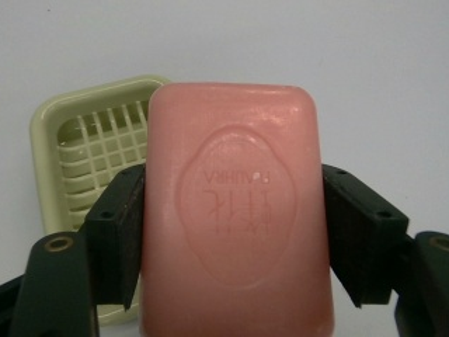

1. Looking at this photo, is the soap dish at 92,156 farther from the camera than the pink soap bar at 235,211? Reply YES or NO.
YES
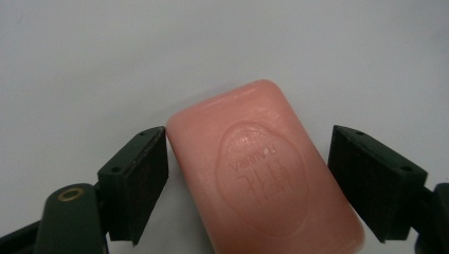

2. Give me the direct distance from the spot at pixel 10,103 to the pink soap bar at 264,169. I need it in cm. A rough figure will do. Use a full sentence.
The Euclidean distance from the spot at pixel 10,103 to the pink soap bar at 264,169 measures 14 centimeters.
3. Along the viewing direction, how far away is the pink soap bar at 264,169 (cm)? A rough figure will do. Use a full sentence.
The image puts the pink soap bar at 264,169 at a depth of 9 centimeters.
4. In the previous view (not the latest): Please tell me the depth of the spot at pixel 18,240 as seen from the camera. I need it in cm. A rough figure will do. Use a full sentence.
Relative to the camera, the spot at pixel 18,240 sits at a depth of 16 centimeters.
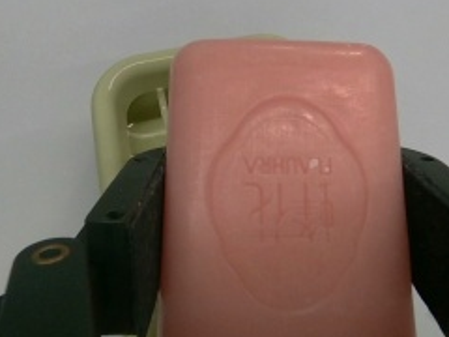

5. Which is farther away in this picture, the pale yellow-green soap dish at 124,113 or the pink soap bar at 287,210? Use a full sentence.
Of the pair the pale yellow-green soap dish at 124,113 and the pink soap bar at 287,210, the one farther out is the pale yellow-green soap dish.
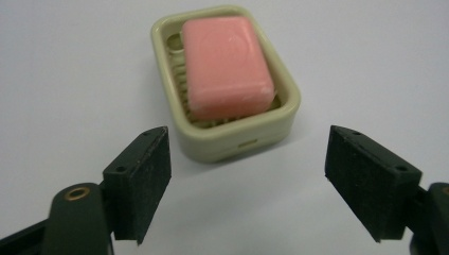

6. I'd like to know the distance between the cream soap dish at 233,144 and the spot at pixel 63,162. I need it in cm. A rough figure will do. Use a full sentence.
The vector from the cream soap dish at 233,144 to the spot at pixel 63,162 has a length of 12 centimeters.
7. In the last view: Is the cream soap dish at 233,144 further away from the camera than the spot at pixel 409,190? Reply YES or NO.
YES
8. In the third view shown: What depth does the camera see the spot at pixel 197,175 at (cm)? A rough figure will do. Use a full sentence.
The spot at pixel 197,175 appears at a camera distance of 8 centimeters.
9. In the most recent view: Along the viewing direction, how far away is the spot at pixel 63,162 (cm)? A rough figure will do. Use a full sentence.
The spot at pixel 63,162 is at a depth of 16 centimeters.
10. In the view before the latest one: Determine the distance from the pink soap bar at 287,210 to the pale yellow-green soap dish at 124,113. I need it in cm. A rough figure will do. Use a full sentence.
A straight line from the pink soap bar at 287,210 to the pale yellow-green soap dish at 124,113 would be 10 centimeters long.
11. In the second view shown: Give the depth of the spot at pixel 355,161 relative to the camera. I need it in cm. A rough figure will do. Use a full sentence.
The spot at pixel 355,161 is at a depth of 8 centimeters.
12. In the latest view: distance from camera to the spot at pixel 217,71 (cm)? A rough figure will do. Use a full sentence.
The range from the camera to the spot at pixel 217,71 is 14 centimeters.
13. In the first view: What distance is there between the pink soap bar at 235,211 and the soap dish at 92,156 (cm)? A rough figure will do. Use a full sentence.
A straight line from the pink soap bar at 235,211 to the soap dish at 92,156 would be 12 centimeters long.
